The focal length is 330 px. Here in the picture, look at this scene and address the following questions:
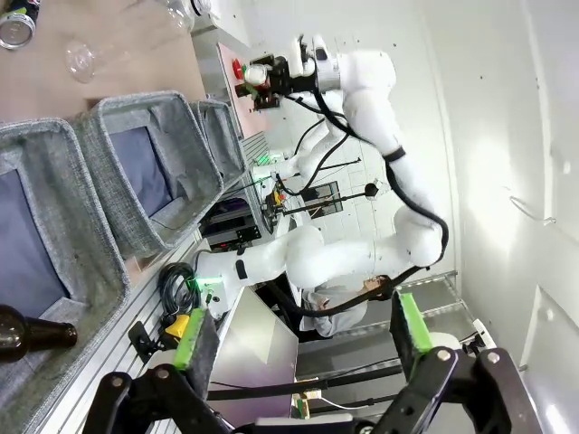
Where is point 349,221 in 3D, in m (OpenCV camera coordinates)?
(0.696, 0.001, 3.778)

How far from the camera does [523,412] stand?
6.1 centimetres

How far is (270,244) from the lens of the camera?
95.4cm

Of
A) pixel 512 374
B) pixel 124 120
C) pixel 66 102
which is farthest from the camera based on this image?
pixel 124 120

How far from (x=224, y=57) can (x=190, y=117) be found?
1.434 m

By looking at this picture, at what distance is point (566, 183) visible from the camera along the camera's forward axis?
149.0 centimetres

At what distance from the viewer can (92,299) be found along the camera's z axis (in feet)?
1.139

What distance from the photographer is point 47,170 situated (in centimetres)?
29.9

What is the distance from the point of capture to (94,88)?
43.9cm

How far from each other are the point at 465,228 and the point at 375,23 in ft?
8.165

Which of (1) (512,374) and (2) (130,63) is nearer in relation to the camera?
(1) (512,374)

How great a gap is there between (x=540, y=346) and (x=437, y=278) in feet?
6.670

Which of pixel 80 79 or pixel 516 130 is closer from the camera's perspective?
pixel 80 79

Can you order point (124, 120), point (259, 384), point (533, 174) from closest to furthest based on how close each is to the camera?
point (124, 120) → point (259, 384) → point (533, 174)

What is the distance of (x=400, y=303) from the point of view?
0.129m

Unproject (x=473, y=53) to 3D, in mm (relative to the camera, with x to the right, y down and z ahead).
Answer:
(1523, -1394, 2163)

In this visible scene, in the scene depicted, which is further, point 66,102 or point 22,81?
point 66,102

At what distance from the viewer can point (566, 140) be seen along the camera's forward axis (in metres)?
1.394

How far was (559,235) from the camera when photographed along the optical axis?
65.33 inches

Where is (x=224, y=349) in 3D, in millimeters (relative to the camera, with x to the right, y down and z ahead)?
(-195, 382, 918)

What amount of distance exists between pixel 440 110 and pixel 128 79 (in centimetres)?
341.2

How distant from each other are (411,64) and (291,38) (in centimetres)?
131.3

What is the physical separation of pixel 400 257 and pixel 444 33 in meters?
2.808
